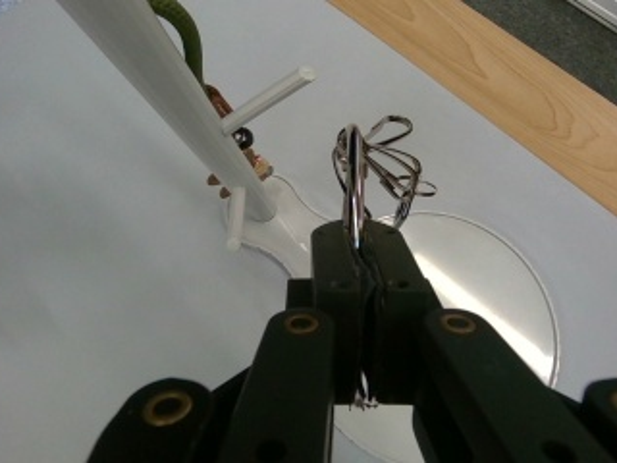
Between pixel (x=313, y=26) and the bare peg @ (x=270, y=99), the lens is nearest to the bare peg @ (x=270, y=99).
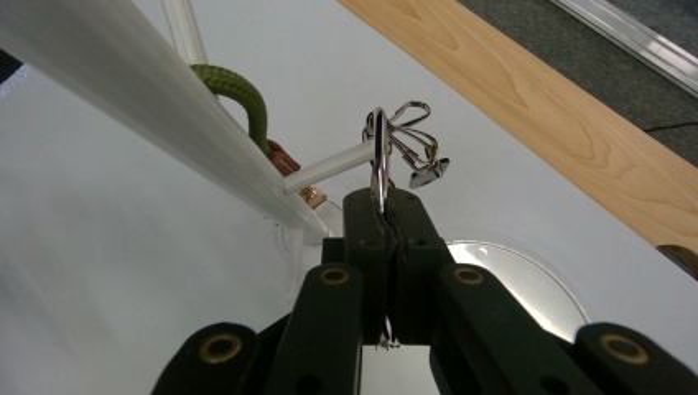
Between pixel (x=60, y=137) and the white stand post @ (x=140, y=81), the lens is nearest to the white stand post @ (x=140, y=81).
